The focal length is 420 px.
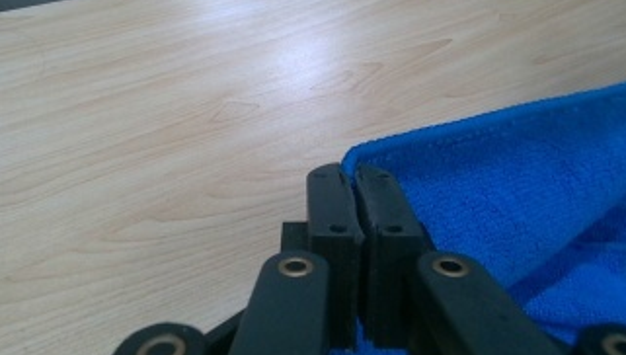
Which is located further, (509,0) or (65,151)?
(509,0)

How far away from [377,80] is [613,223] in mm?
159

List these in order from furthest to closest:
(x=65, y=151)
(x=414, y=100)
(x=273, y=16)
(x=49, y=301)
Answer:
(x=273, y=16)
(x=414, y=100)
(x=65, y=151)
(x=49, y=301)

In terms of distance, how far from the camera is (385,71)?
0.981ft

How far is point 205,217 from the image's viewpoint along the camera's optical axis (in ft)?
0.676

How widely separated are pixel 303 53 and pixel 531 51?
0.593ft

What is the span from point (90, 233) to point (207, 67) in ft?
0.458

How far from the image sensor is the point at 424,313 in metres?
0.068

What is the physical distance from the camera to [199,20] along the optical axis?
1.062 feet

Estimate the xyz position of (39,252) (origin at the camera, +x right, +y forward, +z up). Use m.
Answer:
(-0.122, 0.186, -0.034)

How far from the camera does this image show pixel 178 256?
19.1 cm

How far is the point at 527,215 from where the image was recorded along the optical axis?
147 mm

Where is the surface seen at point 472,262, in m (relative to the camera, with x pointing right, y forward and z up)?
(0.027, 0.072, -0.014)

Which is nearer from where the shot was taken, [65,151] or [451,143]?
[451,143]

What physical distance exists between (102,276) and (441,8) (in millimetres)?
333

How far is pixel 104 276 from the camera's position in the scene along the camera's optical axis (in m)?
0.182

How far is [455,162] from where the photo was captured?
133 millimetres

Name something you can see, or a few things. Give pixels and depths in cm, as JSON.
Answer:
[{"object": "cloth", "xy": [564, 184], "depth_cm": 15.7}]
